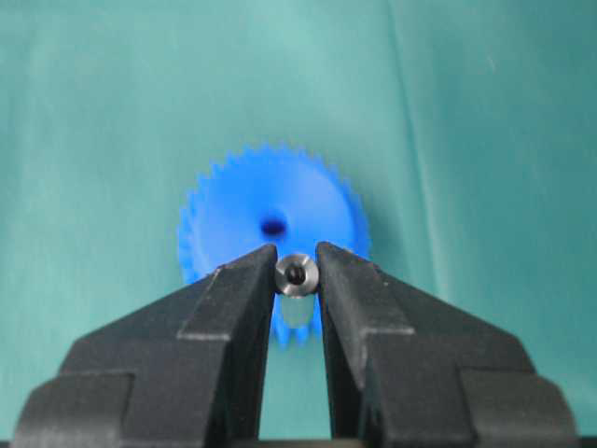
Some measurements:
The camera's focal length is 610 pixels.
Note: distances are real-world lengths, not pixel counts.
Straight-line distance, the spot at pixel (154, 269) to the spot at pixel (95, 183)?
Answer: 58 millimetres
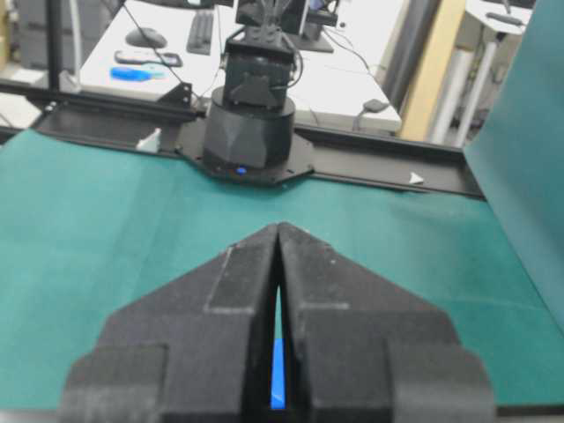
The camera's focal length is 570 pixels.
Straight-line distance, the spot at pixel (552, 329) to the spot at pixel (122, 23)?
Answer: 1282 millimetres
